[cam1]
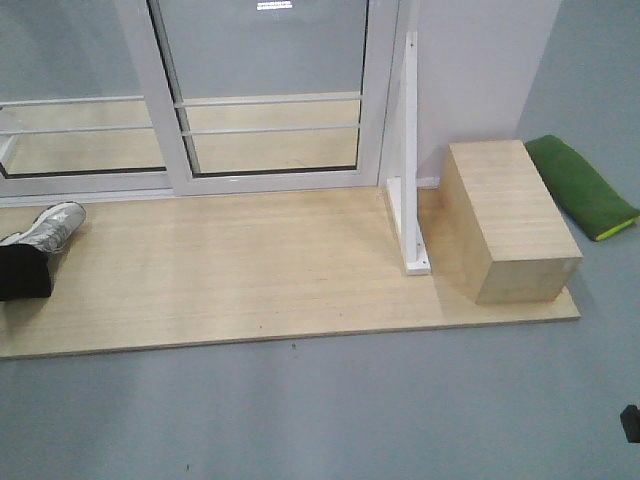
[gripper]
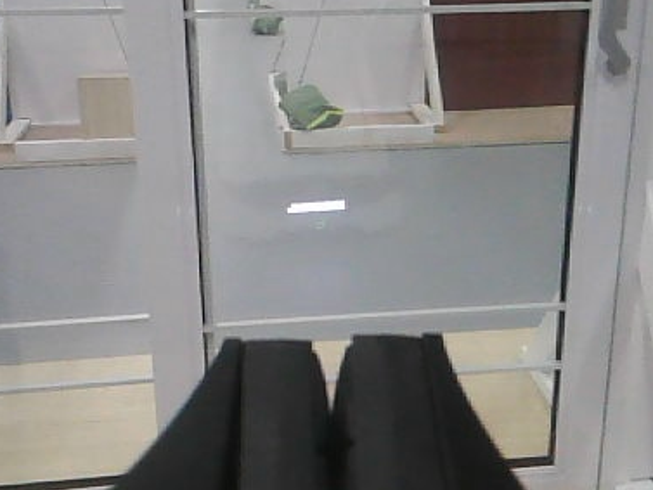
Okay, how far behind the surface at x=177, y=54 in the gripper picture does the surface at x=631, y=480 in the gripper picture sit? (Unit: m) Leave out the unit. 0.36
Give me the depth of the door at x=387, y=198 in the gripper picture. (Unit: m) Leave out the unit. 1.25
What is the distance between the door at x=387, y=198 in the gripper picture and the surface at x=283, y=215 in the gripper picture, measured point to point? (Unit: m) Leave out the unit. 0.15
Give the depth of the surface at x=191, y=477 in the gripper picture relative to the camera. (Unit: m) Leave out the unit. 0.09
